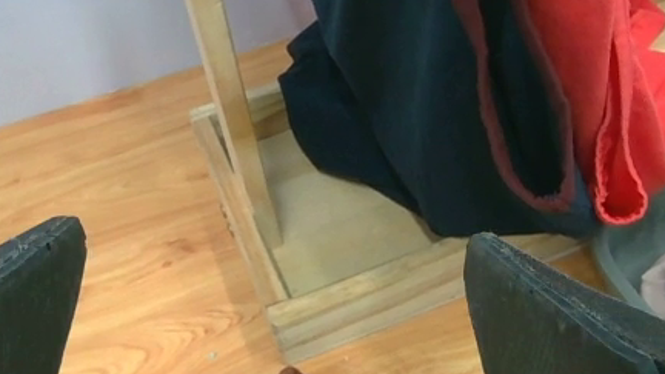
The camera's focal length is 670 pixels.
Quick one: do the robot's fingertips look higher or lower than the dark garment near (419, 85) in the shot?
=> In the shot, the robot's fingertips appear lower than the dark garment near (419, 85).
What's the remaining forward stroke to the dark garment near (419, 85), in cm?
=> 18.2cm from the fingertips.
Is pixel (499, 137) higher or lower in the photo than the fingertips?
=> Pixel (499, 137) is higher in the photo.
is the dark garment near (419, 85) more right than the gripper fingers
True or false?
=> True
